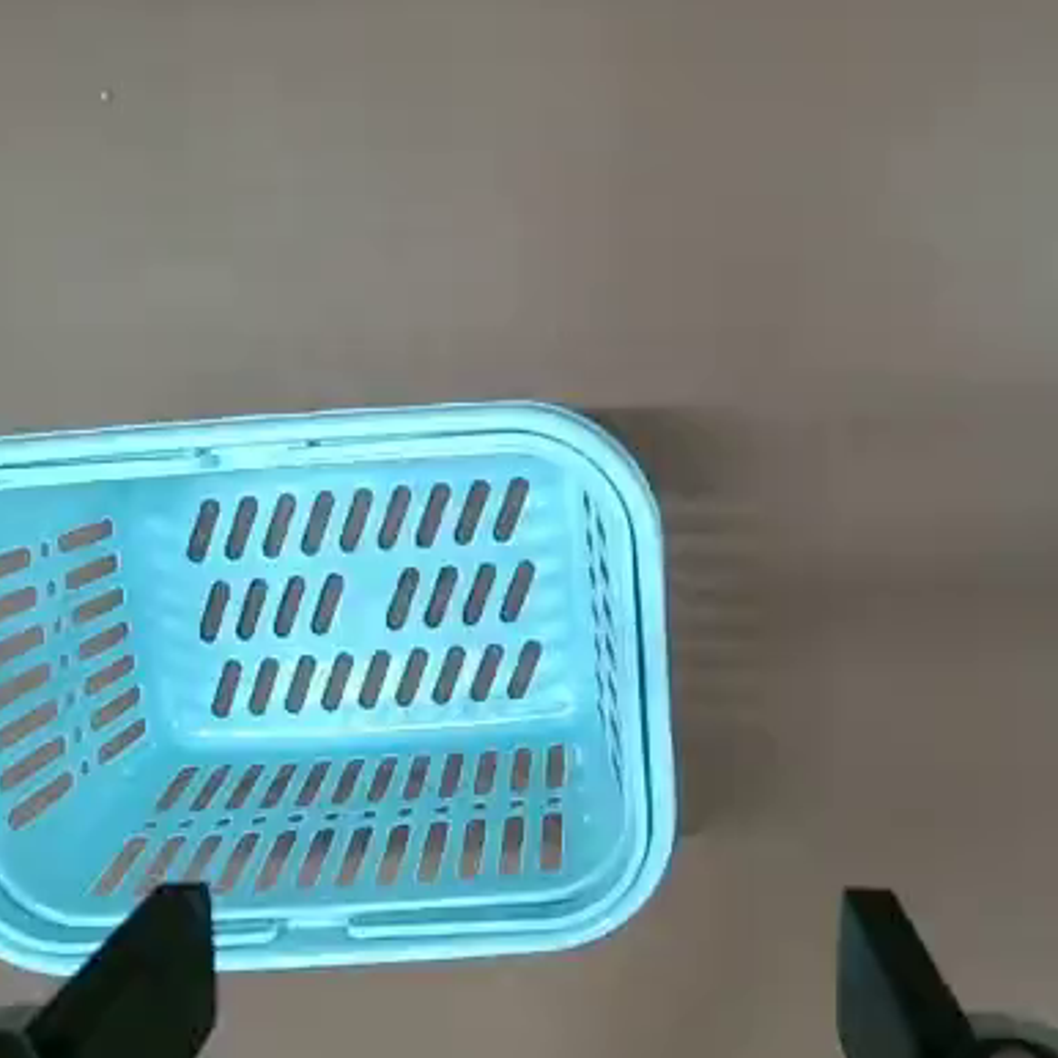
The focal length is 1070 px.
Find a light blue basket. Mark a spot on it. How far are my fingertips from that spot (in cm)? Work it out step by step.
Where the fingertips would meet: pixel (532, 905), depth ≈ 15.6 cm
Light blue basket: pixel (330, 667), depth ≈ 62.0 cm
Ahead = object depth - fingertip depth = 62.0 - 15.6 = 46.4 cm
Right of the fingertips ≈ -14.2 cm
Down from the fingertips ≈ 1.2 cm
Straight-line distance = sqrt(ahead^2 + right^2 + down^2) = sqrt(46.4^2 + (-14.2)^2 + 1.2^2) = 48.5 cm
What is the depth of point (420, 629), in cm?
61.4
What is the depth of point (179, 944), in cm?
12.9
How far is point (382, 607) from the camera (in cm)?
61.1
